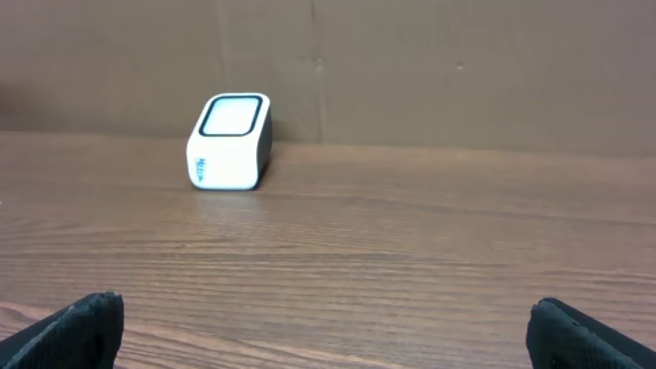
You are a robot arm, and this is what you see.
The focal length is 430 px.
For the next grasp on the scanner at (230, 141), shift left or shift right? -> left
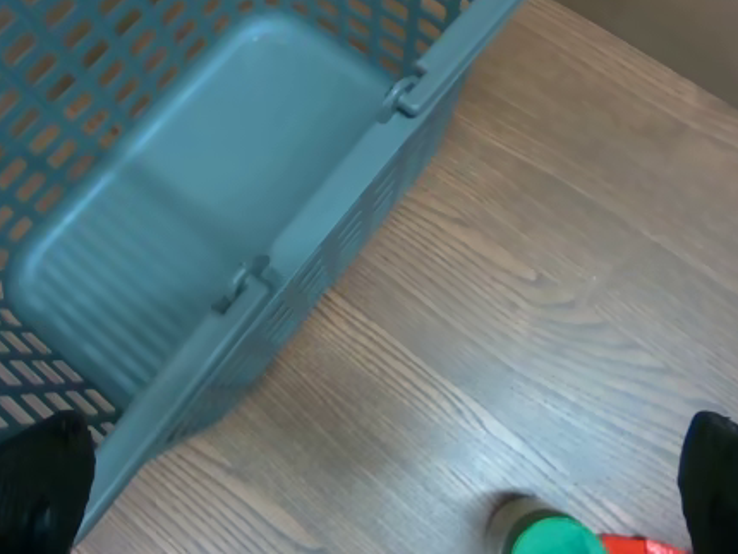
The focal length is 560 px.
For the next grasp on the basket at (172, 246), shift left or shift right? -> left
